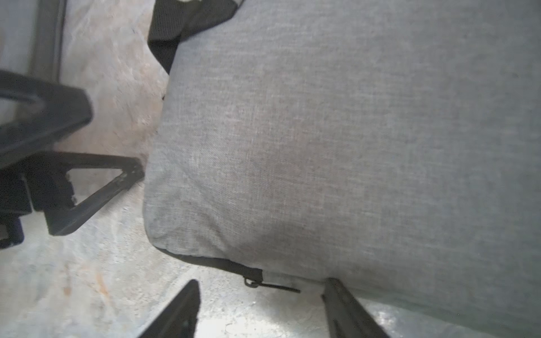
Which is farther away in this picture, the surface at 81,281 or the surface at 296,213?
the surface at 81,281

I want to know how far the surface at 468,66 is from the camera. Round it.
4 inches

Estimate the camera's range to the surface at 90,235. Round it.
7 inches

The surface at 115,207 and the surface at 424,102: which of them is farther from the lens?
the surface at 115,207

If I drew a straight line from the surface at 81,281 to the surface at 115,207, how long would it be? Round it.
3 inches

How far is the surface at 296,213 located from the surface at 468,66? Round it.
4 inches

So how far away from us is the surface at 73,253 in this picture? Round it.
7 inches

